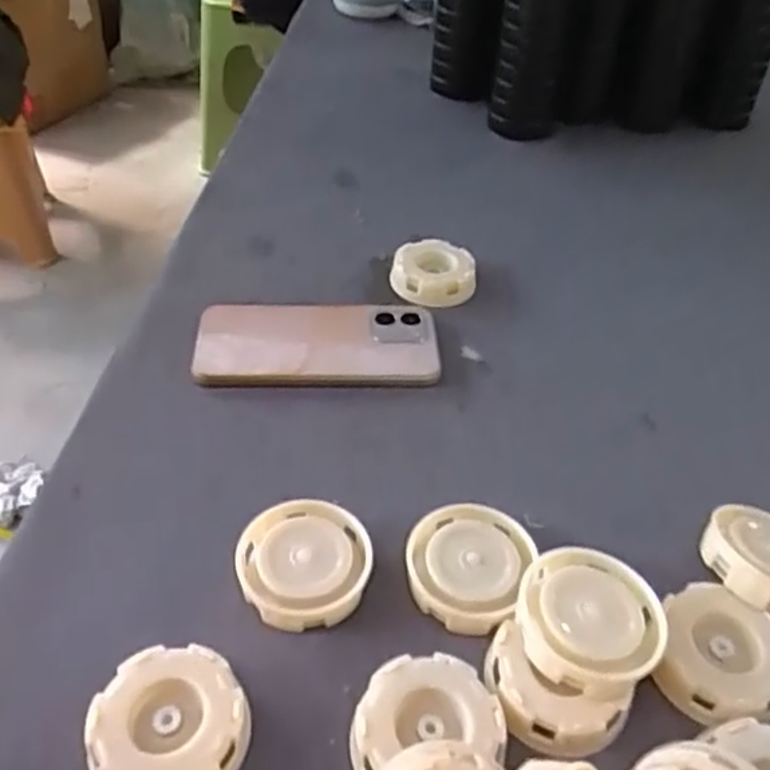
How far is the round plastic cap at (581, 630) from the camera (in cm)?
36.2
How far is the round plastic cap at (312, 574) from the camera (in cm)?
40.4
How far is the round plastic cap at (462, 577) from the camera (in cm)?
40.5
